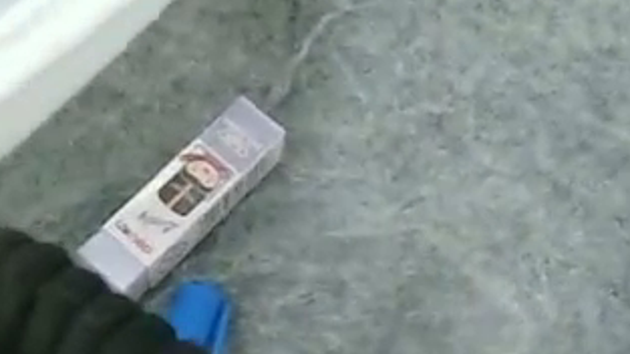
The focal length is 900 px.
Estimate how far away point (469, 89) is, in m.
0.269
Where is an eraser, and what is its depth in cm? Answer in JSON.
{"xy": [151, 234], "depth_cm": 22.5}
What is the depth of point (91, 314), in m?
0.110
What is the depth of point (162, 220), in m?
0.226
